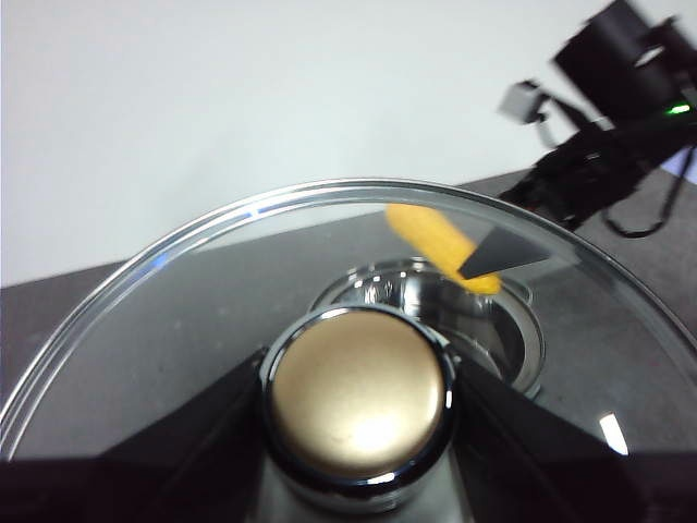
> What's the distance to the spot at (350, 236) from the camera position? (Unit: centimeters) Round it. Number only.
87
> Please give distance of the spot at (273, 149) from the spot at (614, 436). (Unit: centimeters) Round it. Number only.
63
> Please estimate how far the spot at (541, 415) lies from the spot at (31, 318). (Unit: centimeters) Round it. Number only.
80
> Estimate the distance between the camera and the spot at (672, 426). (Unit: centimeters) Round it. Number only.
55
